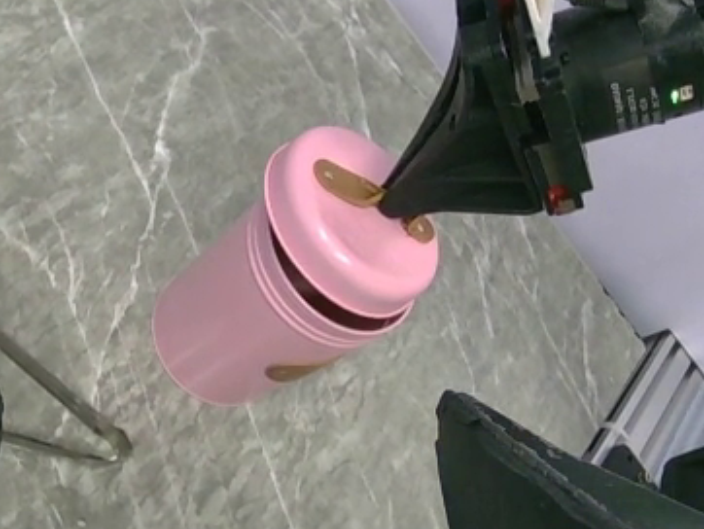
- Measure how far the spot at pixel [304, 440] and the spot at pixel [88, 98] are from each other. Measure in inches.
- ~11.8in
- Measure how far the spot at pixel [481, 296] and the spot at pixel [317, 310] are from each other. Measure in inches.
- ~14.0in
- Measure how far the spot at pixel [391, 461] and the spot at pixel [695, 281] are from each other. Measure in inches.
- ~17.5in
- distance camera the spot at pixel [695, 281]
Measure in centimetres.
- ~85.7cm
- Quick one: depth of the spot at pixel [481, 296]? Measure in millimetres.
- ~733mm
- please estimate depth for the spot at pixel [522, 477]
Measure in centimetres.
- ~10.4cm
